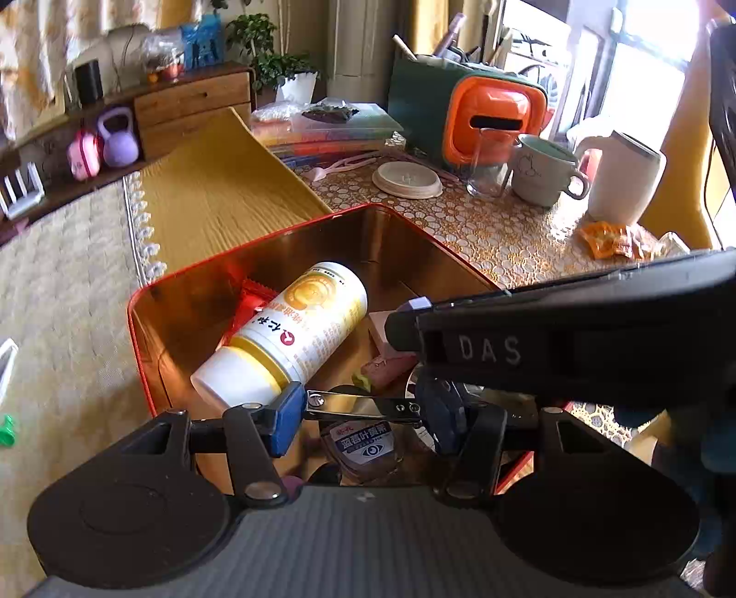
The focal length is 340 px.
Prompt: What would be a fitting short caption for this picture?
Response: Gripper at work over a cluttered box

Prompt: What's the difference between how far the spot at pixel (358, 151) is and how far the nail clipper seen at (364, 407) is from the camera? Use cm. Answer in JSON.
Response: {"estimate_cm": 27.7}

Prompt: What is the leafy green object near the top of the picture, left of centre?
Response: A potted plant

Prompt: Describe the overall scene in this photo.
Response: A black gripper holds a small shiny metal item above an open, red-rimmed container with a white-and-yellow bottle and other small items inside. The container sits on a covered table, with cups, wrapped snacks and a green-and-orange holder behind it. Further back are a wooden cabinet, a potted plant and curtains.

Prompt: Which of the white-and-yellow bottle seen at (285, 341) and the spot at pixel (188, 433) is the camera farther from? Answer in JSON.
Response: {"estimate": "white-and-yellow bottle seen at (285, 341)"}

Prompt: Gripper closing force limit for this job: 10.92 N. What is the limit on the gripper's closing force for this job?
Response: The closing force is limited to 10.92 N.

